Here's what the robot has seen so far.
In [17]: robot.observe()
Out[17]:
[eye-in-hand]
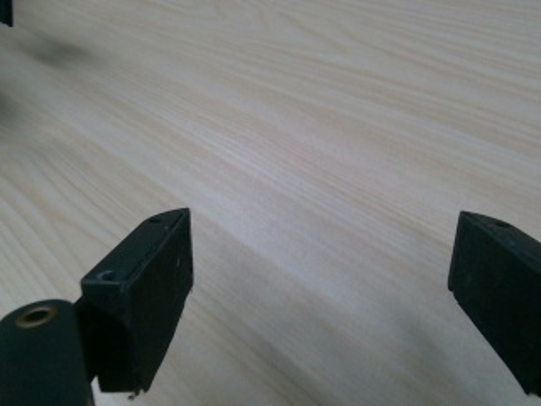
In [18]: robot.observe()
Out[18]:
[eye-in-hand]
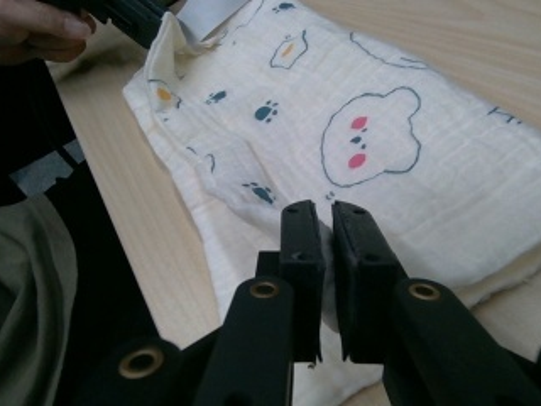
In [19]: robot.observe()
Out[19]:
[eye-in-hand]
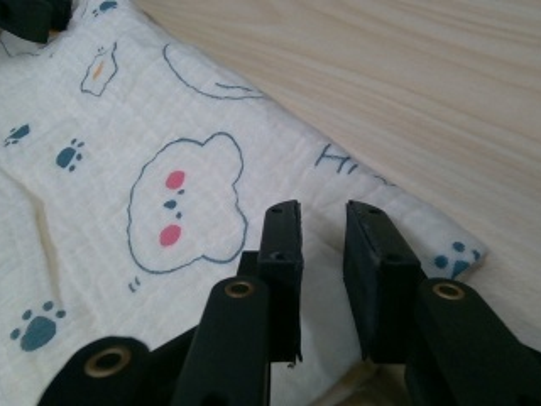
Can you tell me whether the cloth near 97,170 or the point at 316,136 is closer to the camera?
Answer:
point at 316,136
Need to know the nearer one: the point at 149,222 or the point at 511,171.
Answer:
point at 511,171
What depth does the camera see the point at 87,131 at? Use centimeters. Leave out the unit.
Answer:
19.7
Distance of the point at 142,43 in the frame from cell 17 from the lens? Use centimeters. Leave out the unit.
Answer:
24.4
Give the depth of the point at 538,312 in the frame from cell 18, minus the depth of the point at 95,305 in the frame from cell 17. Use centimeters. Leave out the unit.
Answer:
5.0
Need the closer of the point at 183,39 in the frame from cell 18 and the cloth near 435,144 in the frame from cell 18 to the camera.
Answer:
cloth near 435,144 in the frame from cell 18
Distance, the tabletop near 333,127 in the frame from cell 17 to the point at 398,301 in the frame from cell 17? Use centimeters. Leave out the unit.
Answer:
8.9
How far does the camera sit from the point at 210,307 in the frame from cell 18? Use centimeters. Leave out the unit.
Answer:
15.6
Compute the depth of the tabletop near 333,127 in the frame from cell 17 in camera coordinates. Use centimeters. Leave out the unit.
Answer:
17.5
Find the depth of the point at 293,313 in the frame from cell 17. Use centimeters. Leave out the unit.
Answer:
12.3
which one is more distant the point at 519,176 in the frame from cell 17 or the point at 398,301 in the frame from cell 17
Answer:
point at 519,176 in the frame from cell 17
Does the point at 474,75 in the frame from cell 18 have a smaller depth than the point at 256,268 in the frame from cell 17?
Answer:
no
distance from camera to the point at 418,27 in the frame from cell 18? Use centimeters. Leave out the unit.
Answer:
22.0
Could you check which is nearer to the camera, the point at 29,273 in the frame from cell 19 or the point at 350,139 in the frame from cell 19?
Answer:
point at 350,139 in the frame from cell 19
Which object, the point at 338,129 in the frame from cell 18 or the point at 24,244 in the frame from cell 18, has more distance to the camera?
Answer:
point at 24,244 in the frame from cell 18
